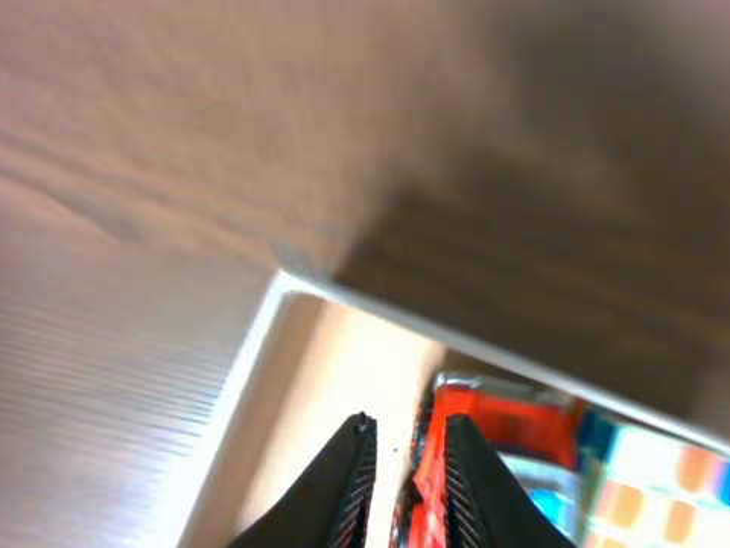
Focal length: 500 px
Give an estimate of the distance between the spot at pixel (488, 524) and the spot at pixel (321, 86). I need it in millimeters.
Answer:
221 mm.
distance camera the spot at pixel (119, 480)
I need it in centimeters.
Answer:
23.5 cm.
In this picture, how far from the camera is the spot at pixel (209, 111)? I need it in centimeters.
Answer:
24.3 cm.
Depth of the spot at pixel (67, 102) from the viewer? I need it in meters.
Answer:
0.246 m.
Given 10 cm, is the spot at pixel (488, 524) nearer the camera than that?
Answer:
Yes.
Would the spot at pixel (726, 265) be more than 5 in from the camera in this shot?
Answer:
Yes.
